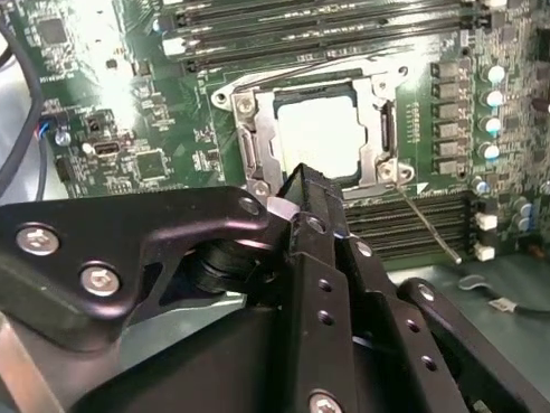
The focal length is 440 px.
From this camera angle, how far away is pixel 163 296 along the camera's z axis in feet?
0.348

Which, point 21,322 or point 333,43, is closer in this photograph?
point 21,322

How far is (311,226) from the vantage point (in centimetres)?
12.4

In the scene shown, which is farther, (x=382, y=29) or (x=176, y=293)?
(x=382, y=29)

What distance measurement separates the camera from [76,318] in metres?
0.066

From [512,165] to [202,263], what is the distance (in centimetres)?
21.3

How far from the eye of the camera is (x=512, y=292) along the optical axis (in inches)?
9.67

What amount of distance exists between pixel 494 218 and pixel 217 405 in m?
0.225

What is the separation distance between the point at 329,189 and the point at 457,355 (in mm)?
73

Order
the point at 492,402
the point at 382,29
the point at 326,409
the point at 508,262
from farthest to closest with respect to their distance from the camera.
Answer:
the point at 508,262
the point at 382,29
the point at 492,402
the point at 326,409

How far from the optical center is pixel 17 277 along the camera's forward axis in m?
0.066

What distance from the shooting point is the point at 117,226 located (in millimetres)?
85

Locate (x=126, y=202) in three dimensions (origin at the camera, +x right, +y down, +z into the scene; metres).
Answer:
(-0.031, -0.001, 0.093)

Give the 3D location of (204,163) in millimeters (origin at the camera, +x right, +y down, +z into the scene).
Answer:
(-40, -24, 250)

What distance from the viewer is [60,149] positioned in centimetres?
24.5

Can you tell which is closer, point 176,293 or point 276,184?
point 176,293

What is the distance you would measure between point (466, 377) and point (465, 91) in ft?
0.576

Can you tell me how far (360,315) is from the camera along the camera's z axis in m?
0.107

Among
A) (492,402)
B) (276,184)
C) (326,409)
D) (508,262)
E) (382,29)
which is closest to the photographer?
(326,409)

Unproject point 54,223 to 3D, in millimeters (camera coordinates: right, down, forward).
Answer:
(-39, 3, 77)

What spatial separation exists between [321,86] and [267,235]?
0.135m

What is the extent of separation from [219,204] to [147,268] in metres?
0.026

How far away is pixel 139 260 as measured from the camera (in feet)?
0.262
